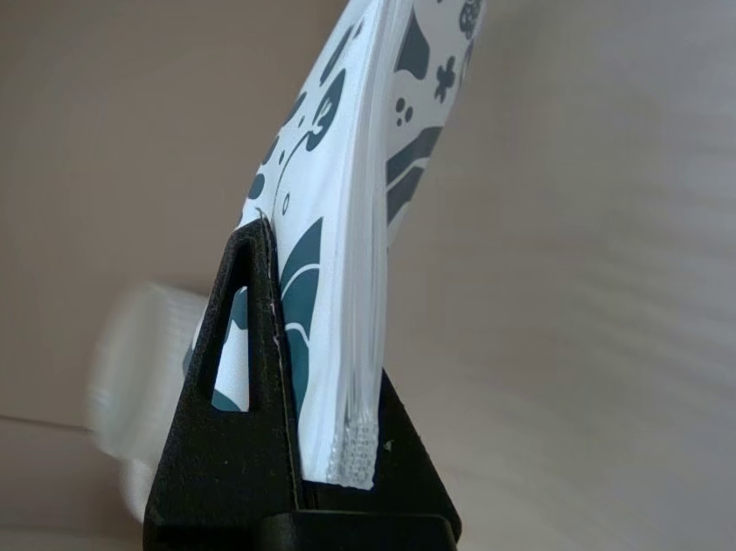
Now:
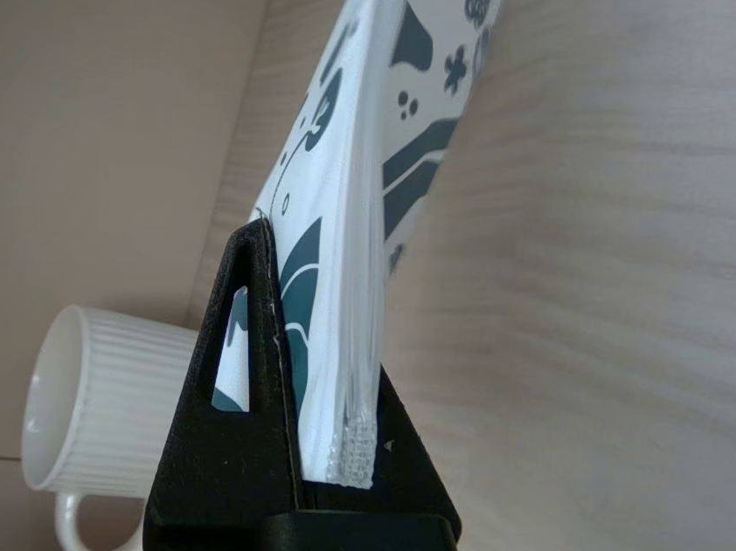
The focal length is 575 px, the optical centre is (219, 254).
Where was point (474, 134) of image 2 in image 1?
[544, 135]
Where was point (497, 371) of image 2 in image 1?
[562, 356]
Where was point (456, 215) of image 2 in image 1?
[524, 210]
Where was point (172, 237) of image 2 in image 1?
[231, 224]
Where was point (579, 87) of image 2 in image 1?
[652, 93]
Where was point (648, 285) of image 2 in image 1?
[716, 279]
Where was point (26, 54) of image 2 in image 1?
[105, 45]
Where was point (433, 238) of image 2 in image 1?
[499, 232]
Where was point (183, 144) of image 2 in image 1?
[245, 135]
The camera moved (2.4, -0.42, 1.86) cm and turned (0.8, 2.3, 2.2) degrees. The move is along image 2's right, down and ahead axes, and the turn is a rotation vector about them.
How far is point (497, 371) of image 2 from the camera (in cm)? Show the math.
In image 1: (562, 356)
Lens distortion: small
Without the rotation = (562, 356) rotated by (-0.8, -2.3, -2.2) degrees = (536, 349)
Shift in x = 536 − 497 = 39 px
Pixels from centre = 536 − 219 = 317 px
Depth = (focal length × move right − pixels from centre × move ahead) ÷ shift = (575 × 2.4 − 317 × 1.86) ÷ 39 = (1380 − 589.62) ÷ 39 = 790.38 ÷ 39 = 20.3 cm
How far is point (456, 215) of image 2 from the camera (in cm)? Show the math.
In image 1: (524, 210)
Lens distortion: small
Without the rotation = (524, 210) rotated by (-0.8, -2.3, -2.2) degrees = (493, 208)
Shift in x = 493 − 456 = 37 px
Pixels from centre = 493 − 219 = 274 px
Depth = (focal length × move right − pixels from centre × move ahead) ÷ shift = (575 × 2.4 − 274 × 1.86) ÷ 37 = (1380 − 509.64) ÷ 37 = 870.36 ÷ 37 = 23.5 cm
